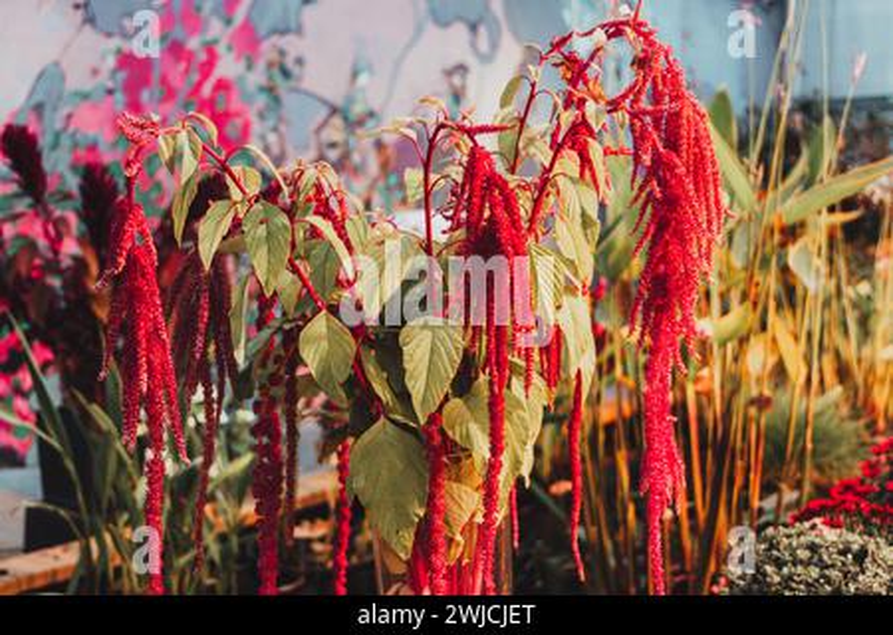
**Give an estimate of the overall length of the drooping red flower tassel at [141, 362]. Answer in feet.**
1.2 feet

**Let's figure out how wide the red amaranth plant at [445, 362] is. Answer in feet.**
2.0 feet

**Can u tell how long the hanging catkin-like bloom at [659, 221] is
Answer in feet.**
1.8 feet

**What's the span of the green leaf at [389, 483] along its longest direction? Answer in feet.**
0.5 feet

